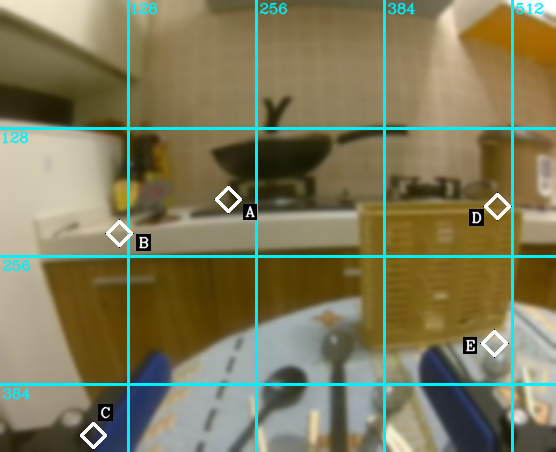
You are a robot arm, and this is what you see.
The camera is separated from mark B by 51 centimeters.
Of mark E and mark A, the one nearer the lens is mark E.
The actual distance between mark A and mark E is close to 96 centimeters.
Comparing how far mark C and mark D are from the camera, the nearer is mark C.
